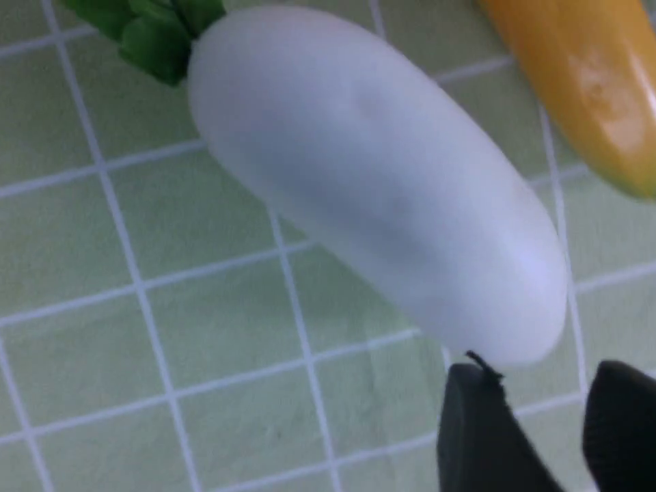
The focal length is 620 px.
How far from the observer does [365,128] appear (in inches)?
5.73

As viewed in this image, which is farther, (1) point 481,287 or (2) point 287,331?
(2) point 287,331

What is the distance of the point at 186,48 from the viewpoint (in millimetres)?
159

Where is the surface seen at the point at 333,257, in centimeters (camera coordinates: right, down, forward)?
(0.2, 0.4, 20.9)

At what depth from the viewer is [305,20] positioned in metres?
0.150

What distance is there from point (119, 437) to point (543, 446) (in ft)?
0.506

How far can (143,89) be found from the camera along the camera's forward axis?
0.189m

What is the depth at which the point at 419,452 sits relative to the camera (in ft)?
0.741

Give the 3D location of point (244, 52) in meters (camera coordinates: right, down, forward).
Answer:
(-0.019, -0.045, 0.142)

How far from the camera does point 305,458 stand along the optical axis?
21.7cm

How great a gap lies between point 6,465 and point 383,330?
0.435 ft

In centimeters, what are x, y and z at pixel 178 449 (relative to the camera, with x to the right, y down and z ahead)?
(-5.1, 6.9, 20.8)

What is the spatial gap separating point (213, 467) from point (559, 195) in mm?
154

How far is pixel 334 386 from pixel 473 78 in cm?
11.5

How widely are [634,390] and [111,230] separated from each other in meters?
0.152

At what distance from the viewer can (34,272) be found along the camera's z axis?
0.191 metres

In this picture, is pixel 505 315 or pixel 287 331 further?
pixel 287 331

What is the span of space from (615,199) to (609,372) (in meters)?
0.132

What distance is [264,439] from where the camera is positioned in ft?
0.700

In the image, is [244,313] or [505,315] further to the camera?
[244,313]

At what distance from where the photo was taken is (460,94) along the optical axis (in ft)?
0.692
